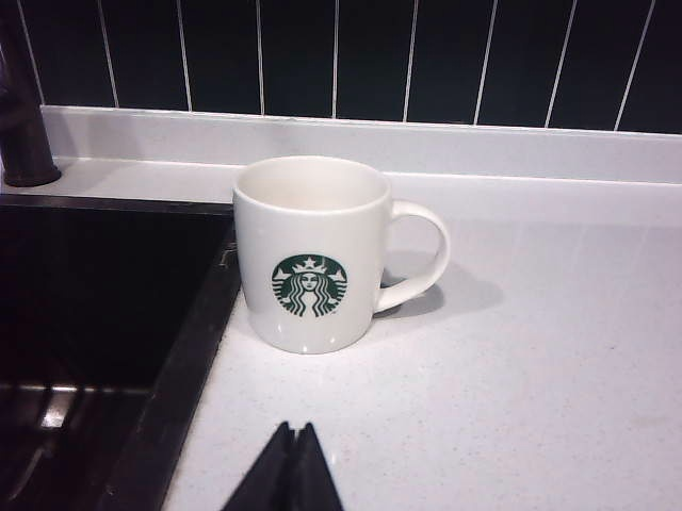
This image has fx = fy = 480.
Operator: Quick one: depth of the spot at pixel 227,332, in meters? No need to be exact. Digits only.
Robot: 0.29
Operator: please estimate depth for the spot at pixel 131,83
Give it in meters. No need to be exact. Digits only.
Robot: 0.52
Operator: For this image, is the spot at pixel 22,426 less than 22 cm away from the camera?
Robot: no
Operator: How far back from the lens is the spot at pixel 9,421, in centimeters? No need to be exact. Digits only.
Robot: 44
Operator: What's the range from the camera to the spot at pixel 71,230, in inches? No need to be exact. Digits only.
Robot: 17
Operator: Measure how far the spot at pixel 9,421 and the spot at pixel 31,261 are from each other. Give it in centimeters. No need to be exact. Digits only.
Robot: 15
